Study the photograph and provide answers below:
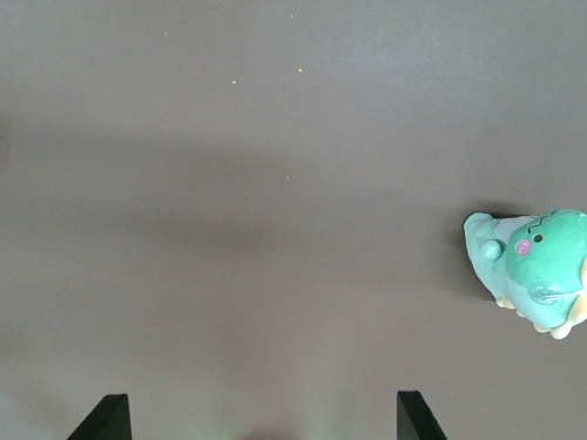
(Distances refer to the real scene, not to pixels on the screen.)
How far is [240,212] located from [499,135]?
349 millimetres

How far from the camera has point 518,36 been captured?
0.542 meters

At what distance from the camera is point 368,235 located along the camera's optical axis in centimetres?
61.6

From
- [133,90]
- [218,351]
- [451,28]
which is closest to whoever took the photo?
[451,28]

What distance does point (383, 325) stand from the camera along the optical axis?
65.2cm

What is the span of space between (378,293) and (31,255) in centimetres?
49.9

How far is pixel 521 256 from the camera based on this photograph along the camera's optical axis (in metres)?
0.464

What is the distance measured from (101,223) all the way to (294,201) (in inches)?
10.59

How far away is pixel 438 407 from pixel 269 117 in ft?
1.641

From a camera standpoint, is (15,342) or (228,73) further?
(15,342)

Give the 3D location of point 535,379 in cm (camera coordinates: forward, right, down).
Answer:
(66.5, 36.2, 23.9)

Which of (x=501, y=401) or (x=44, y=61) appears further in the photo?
(x=501, y=401)

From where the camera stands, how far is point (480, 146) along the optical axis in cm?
57.9

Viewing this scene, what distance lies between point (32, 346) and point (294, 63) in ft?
1.875

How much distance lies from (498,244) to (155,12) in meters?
0.489

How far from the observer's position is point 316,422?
27.66 inches

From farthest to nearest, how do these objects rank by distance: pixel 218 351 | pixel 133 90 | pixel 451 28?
pixel 218 351
pixel 133 90
pixel 451 28

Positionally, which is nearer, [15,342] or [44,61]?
[44,61]

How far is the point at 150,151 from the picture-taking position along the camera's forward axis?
0.598 m

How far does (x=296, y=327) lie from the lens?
2.160ft

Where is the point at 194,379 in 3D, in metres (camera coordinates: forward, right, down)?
(0.690, -0.153, 0.246)

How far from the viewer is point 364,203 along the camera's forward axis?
605mm

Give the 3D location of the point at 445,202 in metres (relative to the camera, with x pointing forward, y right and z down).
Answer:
(0.600, 0.201, -0.023)
